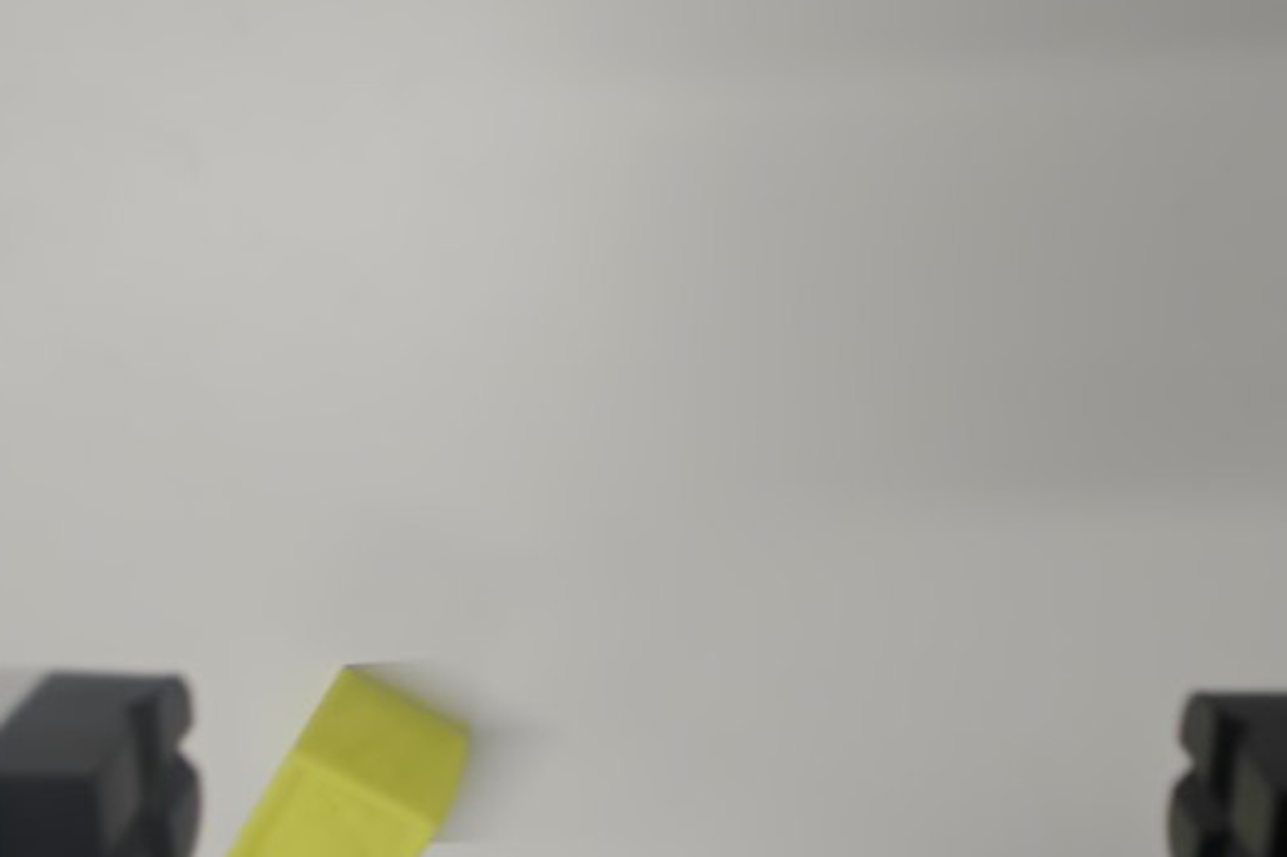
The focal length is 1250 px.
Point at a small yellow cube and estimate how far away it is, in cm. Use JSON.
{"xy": [352, 806], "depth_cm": 41.2}
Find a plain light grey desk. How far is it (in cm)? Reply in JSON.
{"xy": [700, 285], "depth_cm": 41.7}
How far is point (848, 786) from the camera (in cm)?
46.7
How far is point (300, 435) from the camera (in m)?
0.436
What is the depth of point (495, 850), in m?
0.479
